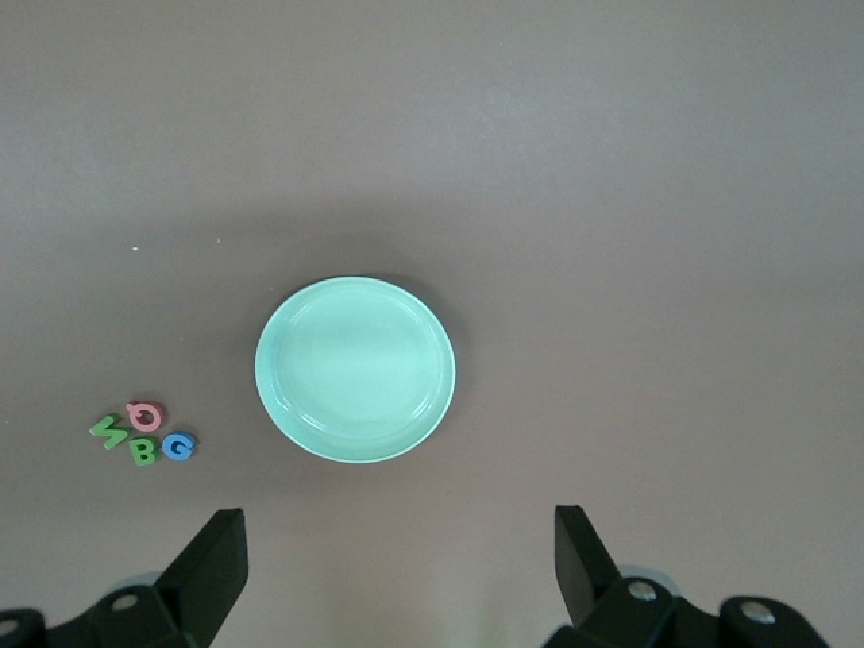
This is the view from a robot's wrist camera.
the green plate at (355, 363) forward separation from the gripper tips along the gripper's axis (meters): 0.376
lateral gap from the fingertips to the green plate at (355, 363) (meters): left 0.067
